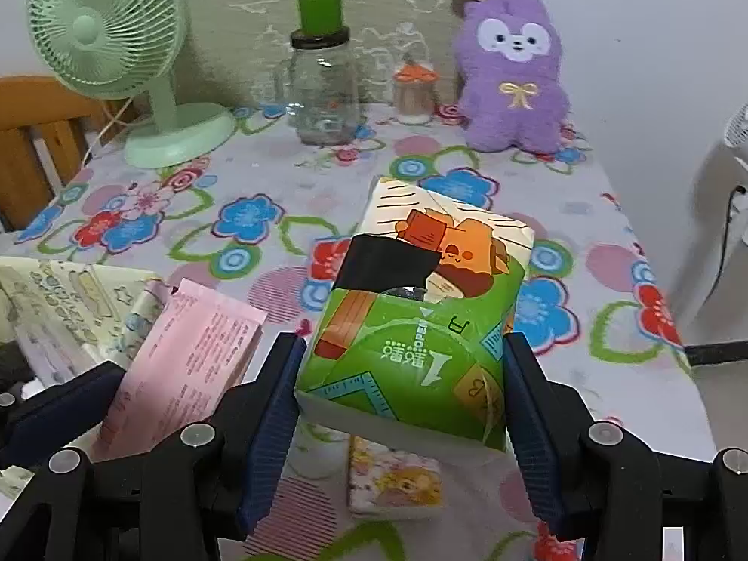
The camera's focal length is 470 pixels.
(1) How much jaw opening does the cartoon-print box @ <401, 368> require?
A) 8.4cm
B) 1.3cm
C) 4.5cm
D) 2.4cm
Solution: C
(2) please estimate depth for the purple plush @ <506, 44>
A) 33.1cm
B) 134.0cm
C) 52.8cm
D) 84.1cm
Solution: C
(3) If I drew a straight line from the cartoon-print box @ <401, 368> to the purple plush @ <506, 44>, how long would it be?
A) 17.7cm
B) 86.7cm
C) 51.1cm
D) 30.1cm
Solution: C
